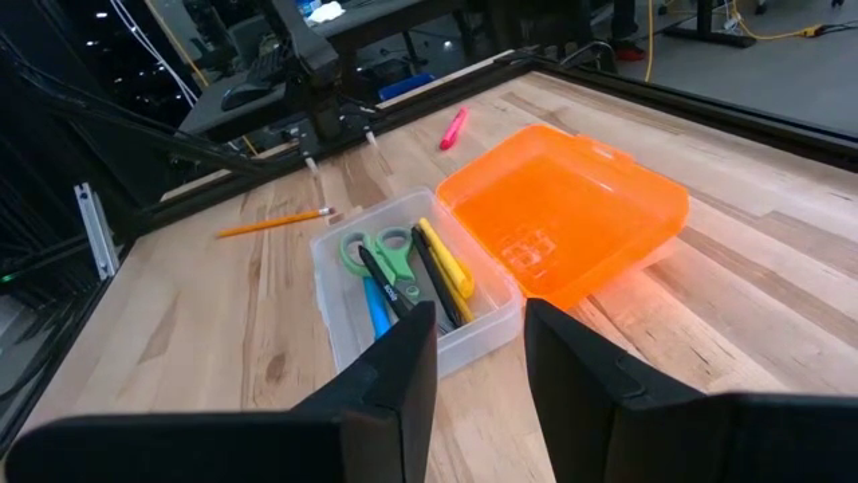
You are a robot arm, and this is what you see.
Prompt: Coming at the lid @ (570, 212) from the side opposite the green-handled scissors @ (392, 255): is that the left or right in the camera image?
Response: Right.

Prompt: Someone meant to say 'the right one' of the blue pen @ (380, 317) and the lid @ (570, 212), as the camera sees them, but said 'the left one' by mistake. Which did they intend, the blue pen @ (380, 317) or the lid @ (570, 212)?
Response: The lid.

